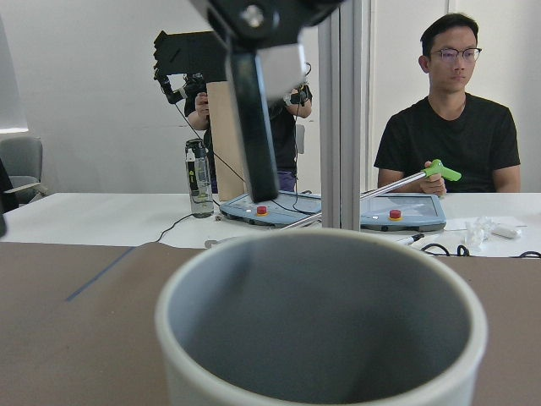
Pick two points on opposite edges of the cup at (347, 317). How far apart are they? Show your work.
Actual size ≈ 9.3 cm
Edge pixels: (155, 317), (485, 317)
Apparent size = 485 - 155 = 330 px
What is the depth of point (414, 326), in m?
0.129
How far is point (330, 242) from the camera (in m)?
0.144
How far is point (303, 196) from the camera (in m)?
1.241
